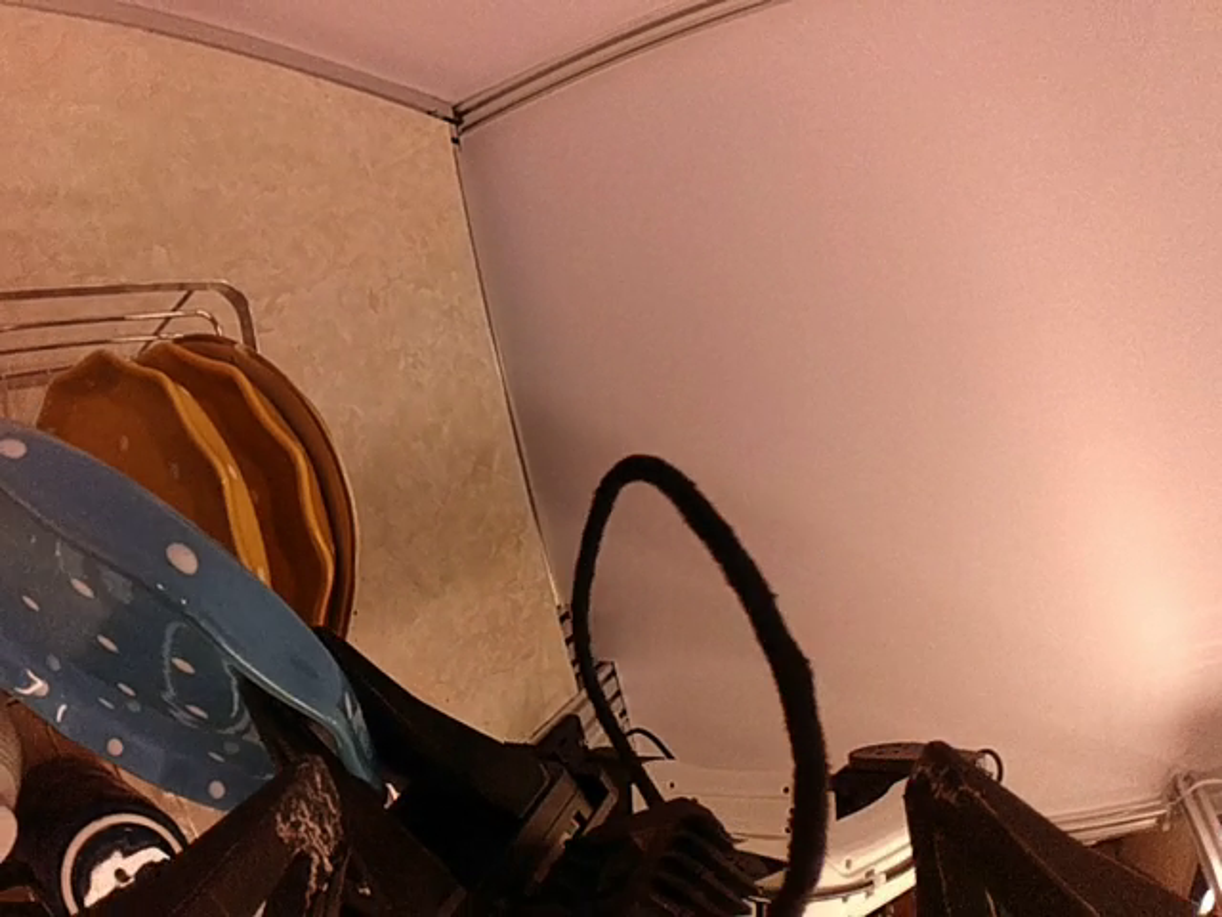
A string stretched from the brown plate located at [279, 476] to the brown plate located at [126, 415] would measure 8 centimetres.
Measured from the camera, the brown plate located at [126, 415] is 24 centimetres away.
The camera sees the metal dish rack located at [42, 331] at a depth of 30 centimetres.
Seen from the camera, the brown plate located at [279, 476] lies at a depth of 26 centimetres.
